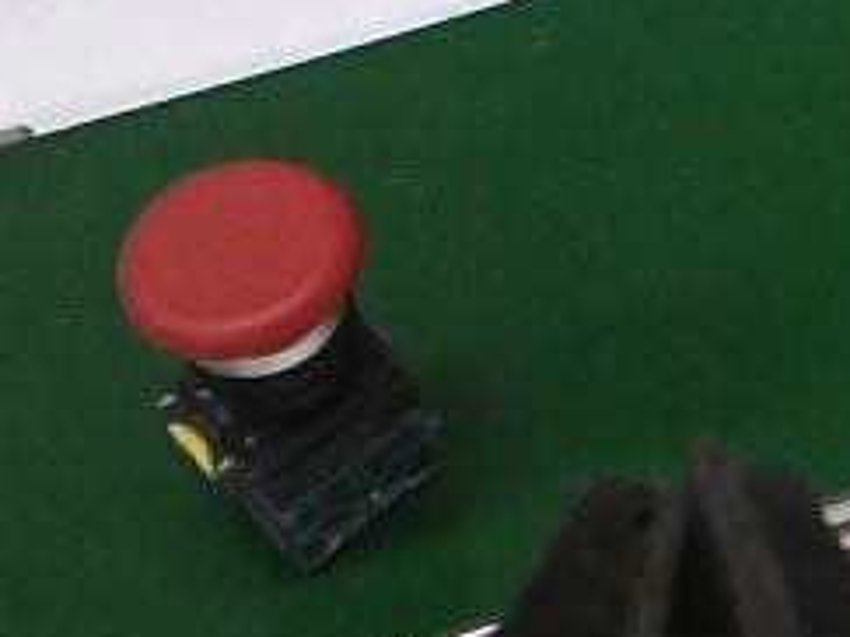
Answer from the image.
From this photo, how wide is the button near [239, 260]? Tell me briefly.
40 millimetres or so.
